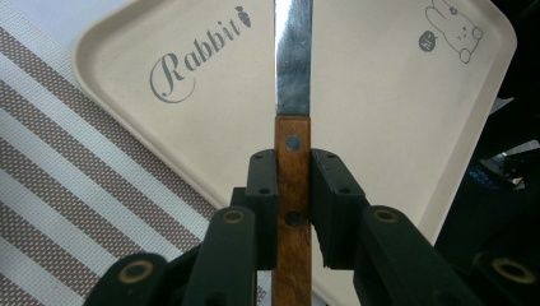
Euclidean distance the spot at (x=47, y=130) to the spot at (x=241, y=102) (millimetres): 114
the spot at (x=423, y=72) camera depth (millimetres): 261
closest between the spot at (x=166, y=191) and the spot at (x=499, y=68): spot at (x=166, y=191)
